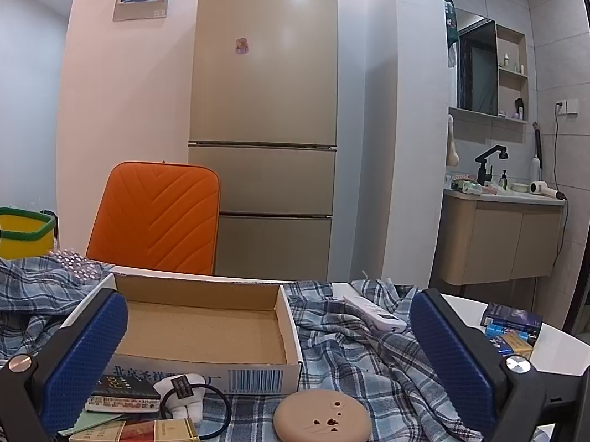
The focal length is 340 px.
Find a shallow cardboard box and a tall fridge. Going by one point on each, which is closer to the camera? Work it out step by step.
Shallow cardboard box: at (231, 332), depth ~ 38.8 cm
Tall fridge: at (265, 52), depth ~ 110.9 cm
Comparison: 38.8 < 110.9
Closer to the camera: shallow cardboard box
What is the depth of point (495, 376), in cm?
5.9
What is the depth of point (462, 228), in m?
1.271
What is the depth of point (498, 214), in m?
1.243
